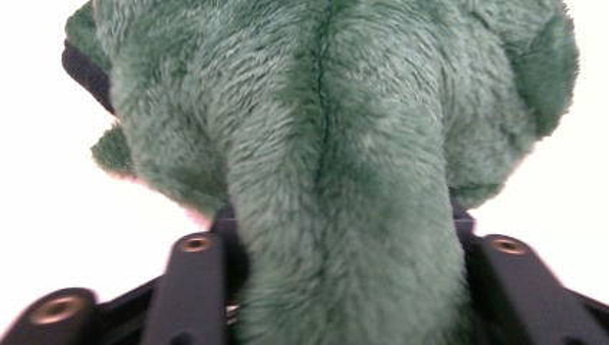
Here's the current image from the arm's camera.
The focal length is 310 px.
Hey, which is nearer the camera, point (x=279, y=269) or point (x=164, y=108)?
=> Point (x=279, y=269)
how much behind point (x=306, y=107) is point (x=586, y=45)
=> 3.3 inches
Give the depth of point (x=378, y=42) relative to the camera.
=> 2.8 inches
